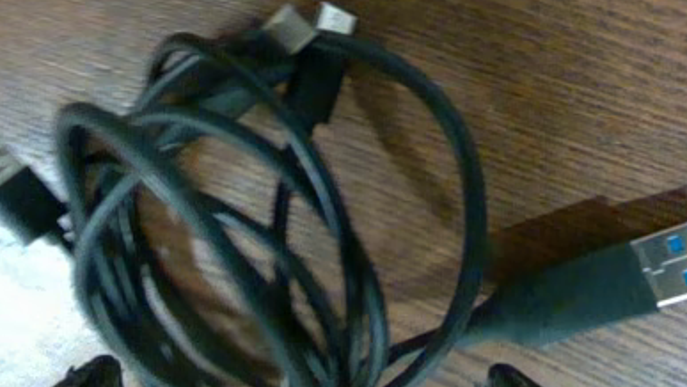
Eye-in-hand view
- Please report the distance between the lens and point column 526, row 34. [millimeters] Digits only.
= 108
- Check whether the distance from the camera to point column 510, row 197 exceeds 210 mm.
= no
- From where the camera sits, does point column 87, row 31 lie nearer than point column 551, row 336?
= no
